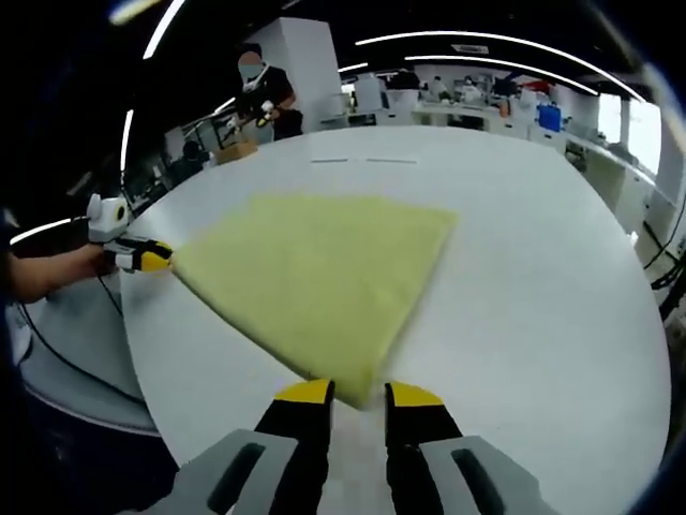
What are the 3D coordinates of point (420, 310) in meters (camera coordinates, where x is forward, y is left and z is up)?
(0.161, -0.049, -0.026)

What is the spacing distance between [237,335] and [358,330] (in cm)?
10.7

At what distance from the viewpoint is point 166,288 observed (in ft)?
0.849

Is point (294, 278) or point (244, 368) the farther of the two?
point (294, 278)

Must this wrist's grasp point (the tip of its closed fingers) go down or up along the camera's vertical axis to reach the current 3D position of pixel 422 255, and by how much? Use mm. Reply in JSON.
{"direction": "up", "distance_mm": 73}

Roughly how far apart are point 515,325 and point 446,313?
0.055 metres

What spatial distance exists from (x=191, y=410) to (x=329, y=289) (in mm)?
164

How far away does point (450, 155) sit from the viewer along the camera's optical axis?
400mm

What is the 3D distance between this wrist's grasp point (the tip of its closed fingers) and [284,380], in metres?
0.063

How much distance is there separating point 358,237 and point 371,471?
0.682 feet

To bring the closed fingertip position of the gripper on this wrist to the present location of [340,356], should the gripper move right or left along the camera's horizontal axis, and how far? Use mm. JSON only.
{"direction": "left", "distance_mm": 21}

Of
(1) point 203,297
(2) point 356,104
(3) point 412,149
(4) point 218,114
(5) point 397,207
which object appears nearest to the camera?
(1) point 203,297

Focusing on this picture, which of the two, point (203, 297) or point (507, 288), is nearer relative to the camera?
point (507, 288)

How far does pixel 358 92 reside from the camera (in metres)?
1.916

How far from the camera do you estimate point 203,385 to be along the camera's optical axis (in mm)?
143

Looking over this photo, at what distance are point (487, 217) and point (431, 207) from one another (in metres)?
0.070

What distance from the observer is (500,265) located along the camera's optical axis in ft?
0.571

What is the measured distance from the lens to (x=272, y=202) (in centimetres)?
36.5

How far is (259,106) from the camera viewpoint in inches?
44.50

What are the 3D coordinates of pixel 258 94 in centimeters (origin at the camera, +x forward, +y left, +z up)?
(108.9, 65.5, 124.2)

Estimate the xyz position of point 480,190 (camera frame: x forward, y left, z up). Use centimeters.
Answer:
(27.1, -17.9, 12.1)

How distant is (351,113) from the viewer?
2.156 meters

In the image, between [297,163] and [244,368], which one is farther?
[297,163]

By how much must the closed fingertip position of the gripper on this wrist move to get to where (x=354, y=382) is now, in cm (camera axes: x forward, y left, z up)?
(0.4, 1.1, -1.1)

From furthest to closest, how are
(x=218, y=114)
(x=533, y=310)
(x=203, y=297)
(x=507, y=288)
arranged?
(x=218, y=114), (x=203, y=297), (x=507, y=288), (x=533, y=310)

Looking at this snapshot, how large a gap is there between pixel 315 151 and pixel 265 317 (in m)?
0.602

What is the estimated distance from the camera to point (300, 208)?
318mm
